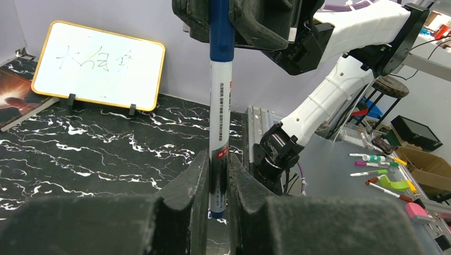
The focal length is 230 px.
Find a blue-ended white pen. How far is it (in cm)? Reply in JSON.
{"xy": [221, 27], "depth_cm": 9.3}
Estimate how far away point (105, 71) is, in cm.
60.8
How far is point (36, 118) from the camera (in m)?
0.53
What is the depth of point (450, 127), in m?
2.03
